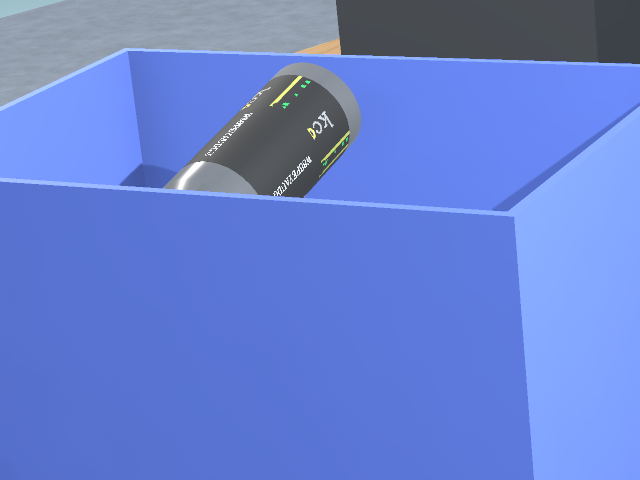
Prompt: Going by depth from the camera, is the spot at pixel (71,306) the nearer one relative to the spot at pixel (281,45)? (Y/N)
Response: Y.

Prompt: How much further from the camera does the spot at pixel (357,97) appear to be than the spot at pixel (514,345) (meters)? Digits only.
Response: 0.3

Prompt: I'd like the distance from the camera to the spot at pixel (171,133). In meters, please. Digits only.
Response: 1.4

